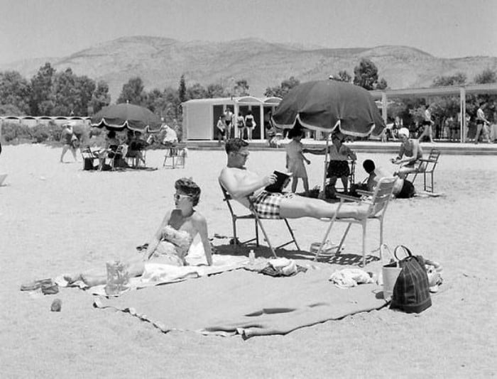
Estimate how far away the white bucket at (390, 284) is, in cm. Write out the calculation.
Edges: (397, 266), (386, 300)
True size across the line of sight ≈ 24.4 cm
Apparent size = √((397 - 386)² + (300 - 266)²) = 36 px
Focal length ≈ 720 px
Depth = focal length × true size / apparent size = 720 × 24.4 / 36 = 488.0 cm
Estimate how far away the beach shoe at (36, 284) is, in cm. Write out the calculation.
Edges: (20, 289), (52, 280)
True size across the line of sight ≈ 24.1 cm
Apparent size = √((52 - 20)² + (289 - 280)²) = 33 px
Depth = focal length × true size / apparent size = 720 × 24.1 / 33 = 525.8 cm
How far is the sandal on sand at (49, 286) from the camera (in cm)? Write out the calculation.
Edges: (40, 287), (58, 288)
True size across the line of sight ≈ 13.1 cm
Apparent size = √((58 - 40)² + (288 - 287)²) = 18 px
Depth = focal length × true size / apparent size = 720 × 13.1 / 18 = 524.0 cm
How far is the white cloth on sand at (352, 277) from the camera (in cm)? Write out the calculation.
Edges: (329, 280), (372, 274)
True size across the line of sight ≈ 31.4 cm
Apparent size = √((372 - 329)² + (280 - 274)²) = 43 px
Depth = focal length × true size / apparent size = 720 × 31.4 / 43 = 525.8 cm
